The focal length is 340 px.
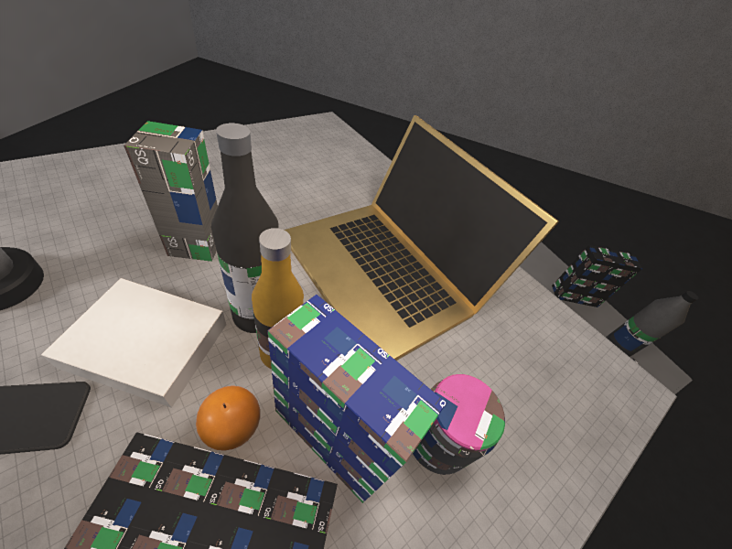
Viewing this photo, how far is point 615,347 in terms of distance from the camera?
61.6cm

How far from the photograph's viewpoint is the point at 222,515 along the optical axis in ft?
1.140

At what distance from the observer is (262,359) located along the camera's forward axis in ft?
1.577

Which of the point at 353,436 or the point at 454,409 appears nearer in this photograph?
the point at 353,436

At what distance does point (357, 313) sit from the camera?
1.827ft

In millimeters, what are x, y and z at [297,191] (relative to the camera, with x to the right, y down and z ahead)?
(-153, -186, 762)

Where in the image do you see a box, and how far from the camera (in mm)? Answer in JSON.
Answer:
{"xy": [176, 187], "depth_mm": 478}

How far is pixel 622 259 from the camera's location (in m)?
1.134

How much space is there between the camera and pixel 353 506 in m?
0.393

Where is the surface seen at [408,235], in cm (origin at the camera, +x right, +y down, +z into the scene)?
(8.7, -7.9, 68.8)

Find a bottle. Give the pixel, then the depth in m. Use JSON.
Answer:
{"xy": [240, 223], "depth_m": 0.367}

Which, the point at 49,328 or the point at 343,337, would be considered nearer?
the point at 343,337

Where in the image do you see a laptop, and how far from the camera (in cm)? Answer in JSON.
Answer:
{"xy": [421, 244], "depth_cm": 66.7}

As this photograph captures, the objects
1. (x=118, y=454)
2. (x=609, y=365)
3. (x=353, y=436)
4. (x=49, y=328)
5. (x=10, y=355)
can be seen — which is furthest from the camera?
(x=609, y=365)

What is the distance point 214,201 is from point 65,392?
328 mm

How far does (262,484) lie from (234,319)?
0.228 m

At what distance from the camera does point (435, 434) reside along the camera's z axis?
0.371 m

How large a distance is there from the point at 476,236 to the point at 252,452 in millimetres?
461

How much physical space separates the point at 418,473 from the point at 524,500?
0.138 m

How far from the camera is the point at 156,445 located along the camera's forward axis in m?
0.378
